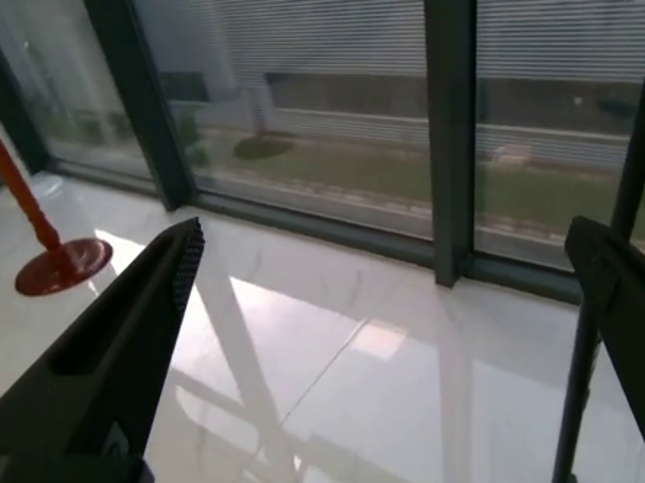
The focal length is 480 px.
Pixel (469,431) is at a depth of 107.6 centimeters.
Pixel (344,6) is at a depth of 127.2 centimeters.
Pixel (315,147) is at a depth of 170.0 centimeters.
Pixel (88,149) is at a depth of 259.5 centimeters.
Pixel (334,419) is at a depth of 116.1 centimeters.
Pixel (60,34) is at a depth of 210.4 centimeters.
